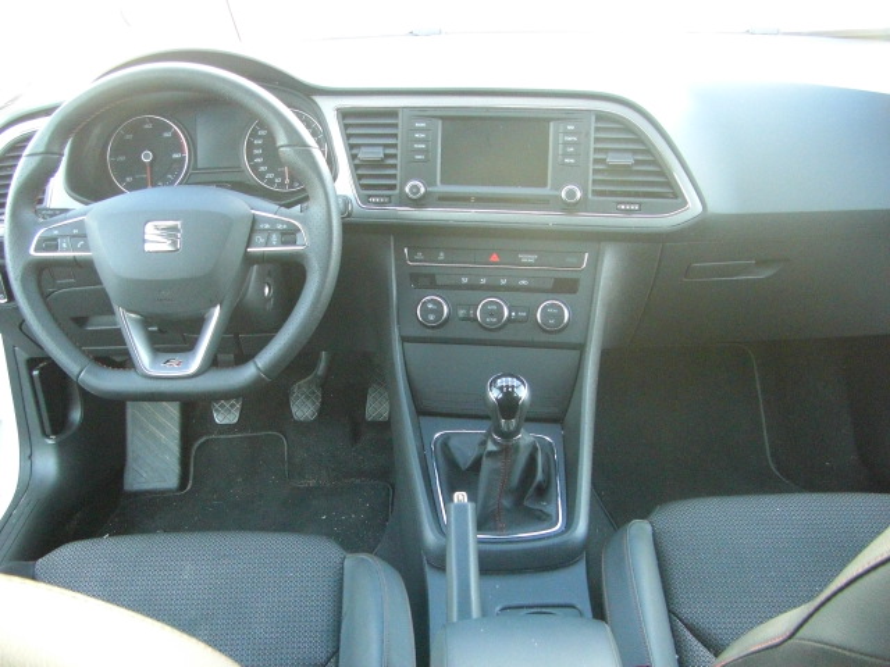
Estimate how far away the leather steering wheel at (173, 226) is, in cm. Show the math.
Endpoints: (4, 232), (342, 232)
Physical size ≈ 38.0 cm
Size in the image = 342 − 4 = 338 px
Focal length ≈ 980 px
Distance = focal length × physical size ÷ size in the image = 980 × 38.0 ÷ 338 = 110.2 cm
